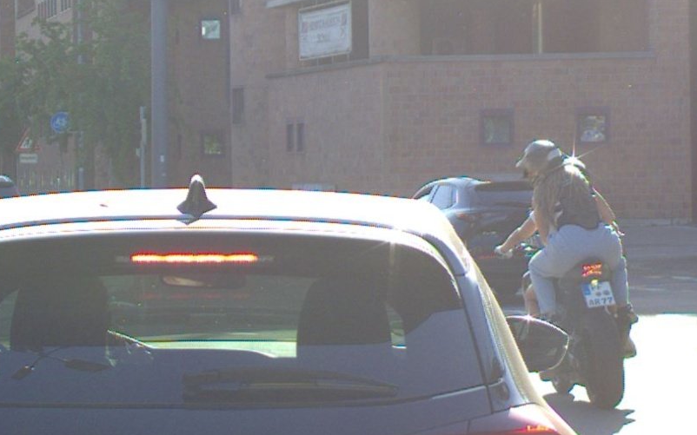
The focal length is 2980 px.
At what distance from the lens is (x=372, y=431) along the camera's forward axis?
5659 mm

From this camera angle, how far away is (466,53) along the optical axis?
74.9 meters

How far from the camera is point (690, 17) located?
74663 millimetres

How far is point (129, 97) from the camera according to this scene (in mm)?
78880

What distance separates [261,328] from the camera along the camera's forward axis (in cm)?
591

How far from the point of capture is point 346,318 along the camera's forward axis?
5.96 meters

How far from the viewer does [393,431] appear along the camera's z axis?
5639 mm

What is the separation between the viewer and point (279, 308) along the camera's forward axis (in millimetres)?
5969
